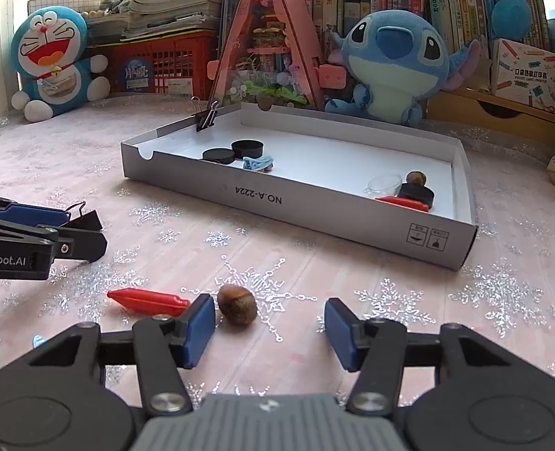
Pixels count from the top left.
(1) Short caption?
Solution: Robot gripper reaching for a small brown object
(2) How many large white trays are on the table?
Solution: There is one large white tray.
(3) I'd like the distance from the camera to pixel [416, 391]. Measure in metres.
Solution: It's roughly 0.134m from the lens.
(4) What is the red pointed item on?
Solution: It is on the pale, speckled tabletop.
